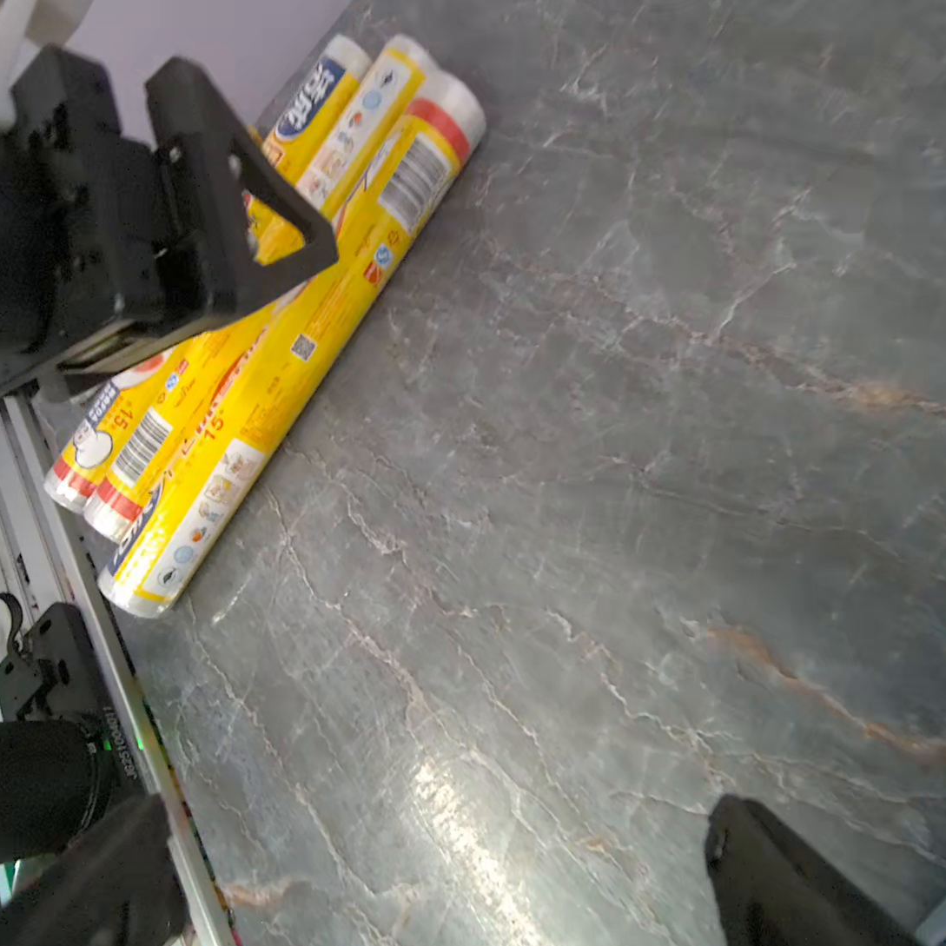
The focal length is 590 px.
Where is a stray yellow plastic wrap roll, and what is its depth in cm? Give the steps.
Location: (414, 168)
Edge pixels: (122, 608), (466, 88)
Apparent size = sqrt((466 - 122)**2 + (608 - 88)**2) = 623 px
True size ~ 30.5 cm
Distance from the camera = focal length * true size / apparent size = 590 * 30.5 / 623 = 28.9 cm
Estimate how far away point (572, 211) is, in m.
0.290
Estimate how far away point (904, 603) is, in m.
0.196
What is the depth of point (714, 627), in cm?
21.8
